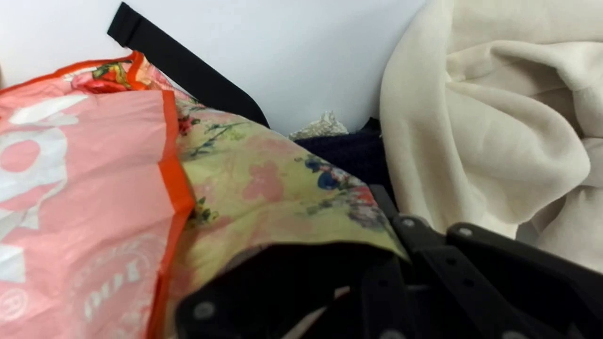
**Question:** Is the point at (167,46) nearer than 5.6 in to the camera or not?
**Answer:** no

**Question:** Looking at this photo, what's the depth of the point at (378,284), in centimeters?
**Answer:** approximately 8.8 cm

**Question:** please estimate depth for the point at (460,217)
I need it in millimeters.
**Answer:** approximately 324 mm

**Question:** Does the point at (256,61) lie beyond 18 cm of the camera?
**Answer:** yes

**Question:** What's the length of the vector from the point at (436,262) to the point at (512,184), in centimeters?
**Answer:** approximately 27.2 cm

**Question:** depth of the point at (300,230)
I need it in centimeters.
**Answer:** approximately 11.7 cm

